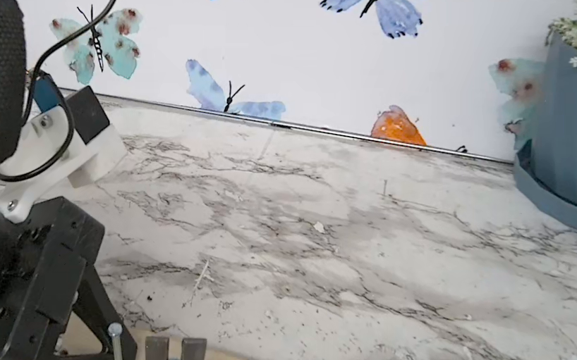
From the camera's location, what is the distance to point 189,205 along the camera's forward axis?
439 mm

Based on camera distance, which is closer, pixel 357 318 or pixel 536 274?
pixel 357 318

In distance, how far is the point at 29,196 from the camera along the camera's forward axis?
0.705ft

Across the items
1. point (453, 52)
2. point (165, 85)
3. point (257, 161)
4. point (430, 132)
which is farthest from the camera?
point (165, 85)

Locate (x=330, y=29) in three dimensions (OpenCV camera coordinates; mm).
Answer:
(41, -157, 551)

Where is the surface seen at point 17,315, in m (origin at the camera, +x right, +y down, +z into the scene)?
(-0.102, 0.049, 0.163)

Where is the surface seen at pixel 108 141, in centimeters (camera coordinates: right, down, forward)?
(-10.0, -2.0, 25.0)

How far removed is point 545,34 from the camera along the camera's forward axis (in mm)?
516

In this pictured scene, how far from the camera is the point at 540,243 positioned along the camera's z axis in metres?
0.45

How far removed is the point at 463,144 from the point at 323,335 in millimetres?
315

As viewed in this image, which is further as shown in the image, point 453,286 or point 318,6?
point 318,6

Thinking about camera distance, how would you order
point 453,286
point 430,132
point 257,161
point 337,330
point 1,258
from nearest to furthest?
1. point 1,258
2. point 337,330
3. point 453,286
4. point 257,161
5. point 430,132

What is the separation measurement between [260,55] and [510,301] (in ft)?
1.12

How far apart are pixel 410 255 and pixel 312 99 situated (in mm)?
237

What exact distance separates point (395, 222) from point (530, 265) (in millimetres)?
95

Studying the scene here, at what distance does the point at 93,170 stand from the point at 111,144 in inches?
0.68

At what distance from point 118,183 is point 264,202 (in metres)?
0.15

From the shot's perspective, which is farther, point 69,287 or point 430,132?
point 430,132

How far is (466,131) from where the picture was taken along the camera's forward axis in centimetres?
57.3

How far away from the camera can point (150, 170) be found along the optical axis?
0.48 meters

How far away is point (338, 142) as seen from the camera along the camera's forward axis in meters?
0.55

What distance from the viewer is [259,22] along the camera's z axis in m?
0.56

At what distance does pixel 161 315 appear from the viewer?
0.34 metres
